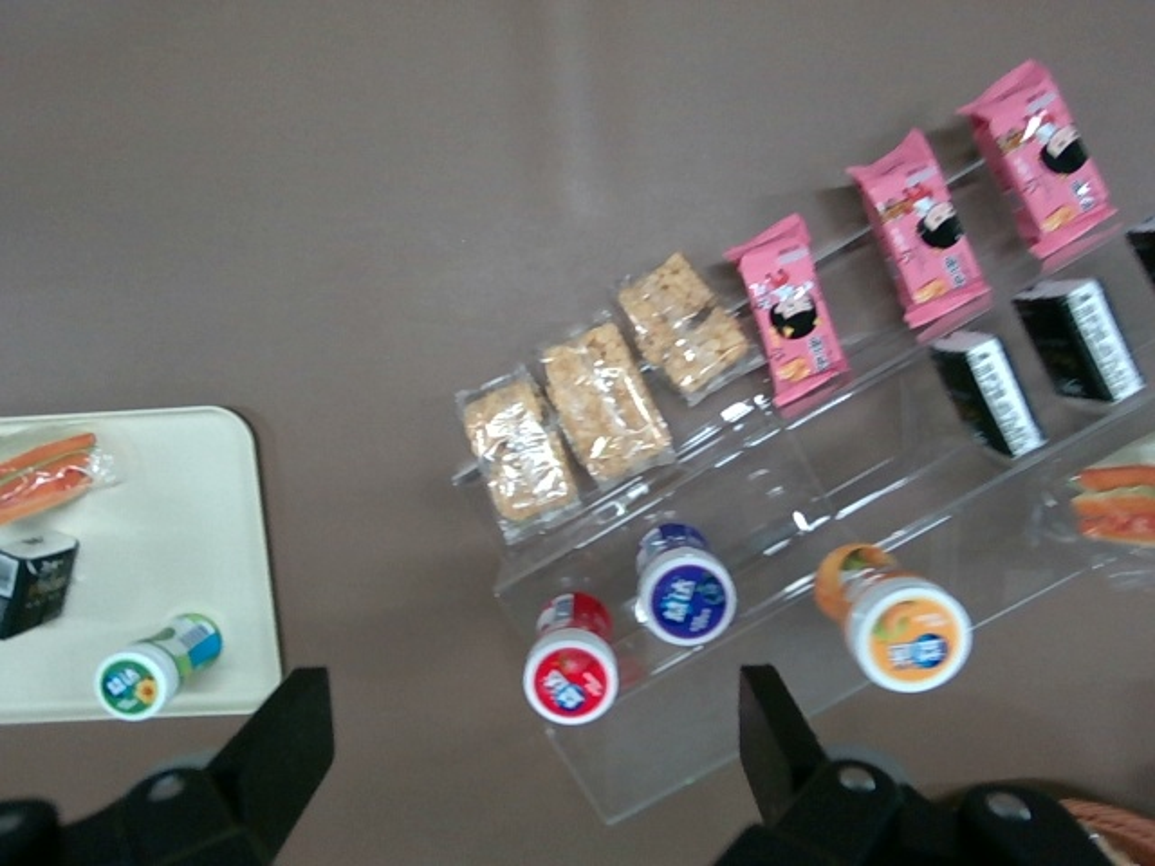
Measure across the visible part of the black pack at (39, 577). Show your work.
True size: about 7.5 cm
Endpoints: (39, 536), (39, 625)
Size in the image = 625 - 536 = 89 px
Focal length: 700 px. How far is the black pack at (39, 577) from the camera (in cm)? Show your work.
Depth = focal length * true size / size in the image = 700 * 7.5 / 89 = 59.0 cm
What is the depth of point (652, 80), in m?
0.528
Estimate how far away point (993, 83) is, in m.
0.520
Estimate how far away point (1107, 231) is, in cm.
48.5
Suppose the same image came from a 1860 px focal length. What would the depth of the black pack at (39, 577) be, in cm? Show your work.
Depth = focal length * true size / size in the image = 1860 * 7.5 / 89 = 156.7 cm
